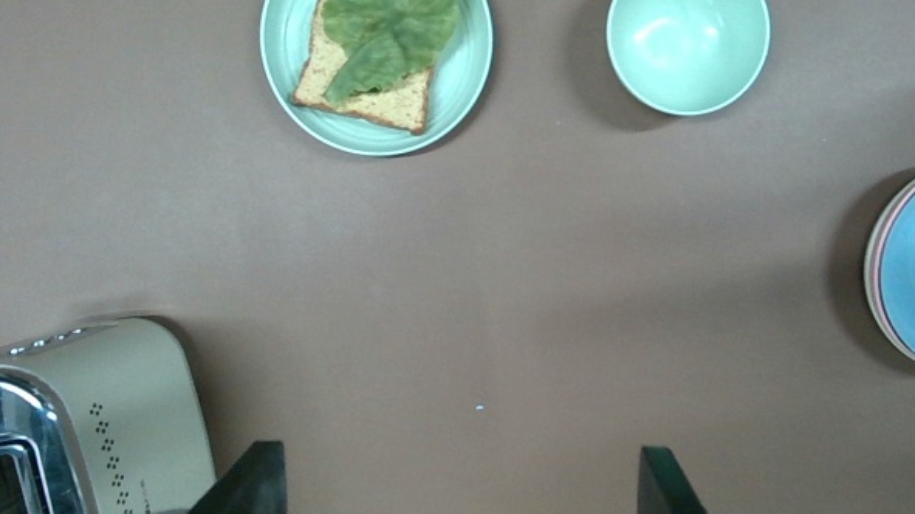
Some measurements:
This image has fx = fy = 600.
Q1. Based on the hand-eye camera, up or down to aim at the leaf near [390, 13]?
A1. It's up.

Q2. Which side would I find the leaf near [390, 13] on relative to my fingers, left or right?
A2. From what I can see, left.

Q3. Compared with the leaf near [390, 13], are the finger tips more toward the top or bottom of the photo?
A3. The finger tips are closer to the bottom edge than the leaf near [390, 13].

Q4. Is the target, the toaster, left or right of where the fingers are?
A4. Left, no doubt.

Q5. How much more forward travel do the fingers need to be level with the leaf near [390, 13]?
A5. Roughly 0.365 metres ahead of the tips.

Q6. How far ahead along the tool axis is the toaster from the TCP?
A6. Something like 0.243 metres.

